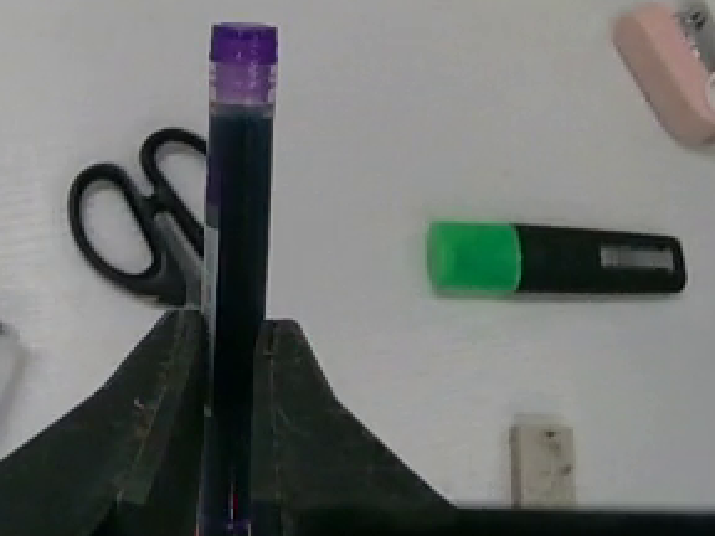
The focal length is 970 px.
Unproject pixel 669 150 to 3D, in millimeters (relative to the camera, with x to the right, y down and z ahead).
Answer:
(131, -50, 423)

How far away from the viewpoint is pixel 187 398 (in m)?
0.119

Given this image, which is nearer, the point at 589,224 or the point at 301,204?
the point at 301,204

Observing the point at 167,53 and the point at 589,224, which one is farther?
the point at 589,224

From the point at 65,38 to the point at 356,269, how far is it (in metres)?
0.145

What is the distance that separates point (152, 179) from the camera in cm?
35.4

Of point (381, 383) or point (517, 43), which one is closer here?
point (381, 383)

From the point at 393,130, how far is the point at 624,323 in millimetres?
119

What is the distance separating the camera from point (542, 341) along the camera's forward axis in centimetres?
38.4

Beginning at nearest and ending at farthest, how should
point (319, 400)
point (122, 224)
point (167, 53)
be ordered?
point (319, 400), point (122, 224), point (167, 53)

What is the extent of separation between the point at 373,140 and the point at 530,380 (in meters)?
0.111

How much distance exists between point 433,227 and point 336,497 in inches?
11.74

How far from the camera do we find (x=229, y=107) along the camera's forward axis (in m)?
0.126

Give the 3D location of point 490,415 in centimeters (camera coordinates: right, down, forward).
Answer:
(4.9, 5.5, 37.0)

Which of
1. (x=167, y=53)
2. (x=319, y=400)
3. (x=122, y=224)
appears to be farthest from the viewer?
(x=167, y=53)

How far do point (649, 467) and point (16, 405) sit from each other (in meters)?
0.235

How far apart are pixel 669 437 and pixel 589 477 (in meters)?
0.037

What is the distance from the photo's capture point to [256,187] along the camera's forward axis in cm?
13.2

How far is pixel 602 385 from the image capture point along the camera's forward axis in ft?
1.262

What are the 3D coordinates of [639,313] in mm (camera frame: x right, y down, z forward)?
(111, 18, 397)

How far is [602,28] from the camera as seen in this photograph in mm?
432

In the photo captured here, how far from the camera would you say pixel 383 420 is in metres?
0.359

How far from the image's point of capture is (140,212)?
350 millimetres
